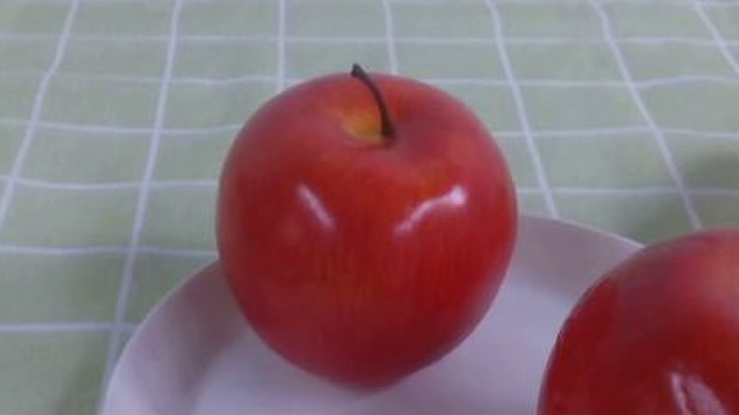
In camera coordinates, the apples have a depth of 254 mm.
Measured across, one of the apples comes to 78 mm.
